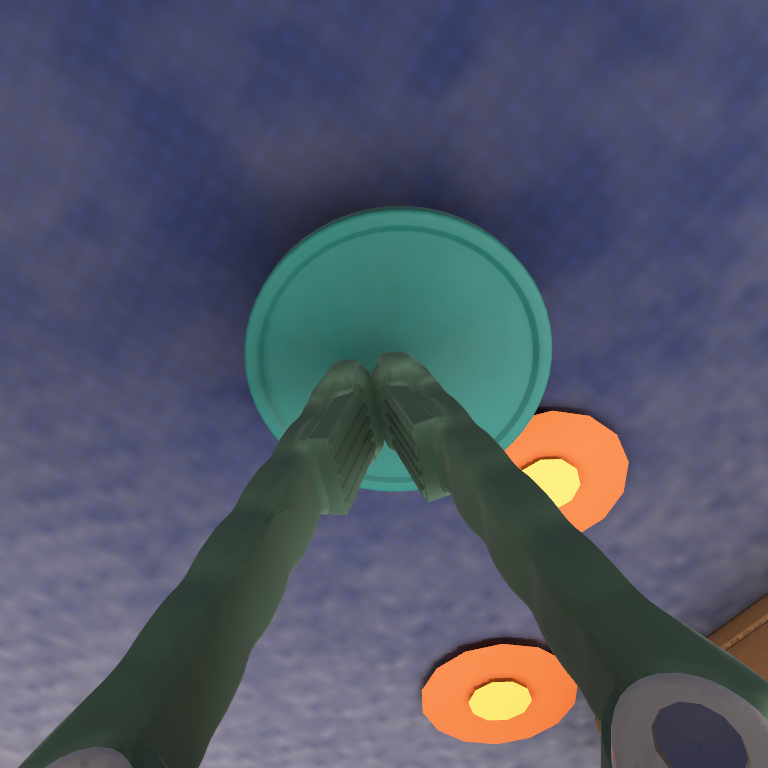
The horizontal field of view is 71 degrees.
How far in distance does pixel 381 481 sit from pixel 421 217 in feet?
0.351

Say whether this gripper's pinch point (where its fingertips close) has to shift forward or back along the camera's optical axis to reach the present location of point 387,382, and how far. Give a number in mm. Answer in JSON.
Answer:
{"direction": "back", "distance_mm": 22}

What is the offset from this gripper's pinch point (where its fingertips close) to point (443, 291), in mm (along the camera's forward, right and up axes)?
(12, 23, 37)

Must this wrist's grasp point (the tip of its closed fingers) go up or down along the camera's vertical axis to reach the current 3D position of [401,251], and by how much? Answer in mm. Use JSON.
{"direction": "up", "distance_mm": 50}

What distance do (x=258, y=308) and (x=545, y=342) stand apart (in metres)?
0.104

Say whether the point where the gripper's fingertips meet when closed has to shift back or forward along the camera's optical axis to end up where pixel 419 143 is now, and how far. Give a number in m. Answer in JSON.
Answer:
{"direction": "forward", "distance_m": 0.044}

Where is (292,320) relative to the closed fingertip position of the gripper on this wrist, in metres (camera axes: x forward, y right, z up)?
(0.015, -0.031, 0.027)

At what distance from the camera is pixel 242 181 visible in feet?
0.742

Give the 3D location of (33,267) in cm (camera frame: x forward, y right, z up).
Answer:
(24.1, -15.7, 5.2)

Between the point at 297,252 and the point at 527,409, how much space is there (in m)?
0.104

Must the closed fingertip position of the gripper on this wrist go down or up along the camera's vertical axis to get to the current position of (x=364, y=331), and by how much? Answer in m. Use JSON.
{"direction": "up", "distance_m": 0.024}

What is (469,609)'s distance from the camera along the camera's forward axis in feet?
1.125

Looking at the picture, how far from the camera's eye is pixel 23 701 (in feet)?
1.232

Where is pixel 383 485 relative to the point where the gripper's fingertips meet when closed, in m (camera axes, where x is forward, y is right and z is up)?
(0.047, 0.002, -0.037)

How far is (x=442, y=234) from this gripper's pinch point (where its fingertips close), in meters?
0.059

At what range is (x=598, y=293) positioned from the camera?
0.251m

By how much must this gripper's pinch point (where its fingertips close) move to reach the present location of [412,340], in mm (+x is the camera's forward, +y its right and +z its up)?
(20, 12, 21)

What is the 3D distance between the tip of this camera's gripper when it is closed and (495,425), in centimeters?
6.0

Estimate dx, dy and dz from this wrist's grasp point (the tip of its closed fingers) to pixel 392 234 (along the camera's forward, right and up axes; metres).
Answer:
(0.003, 0.005, 0.055)

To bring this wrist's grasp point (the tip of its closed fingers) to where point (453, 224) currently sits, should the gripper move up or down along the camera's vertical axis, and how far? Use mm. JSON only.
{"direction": "up", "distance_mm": 57}
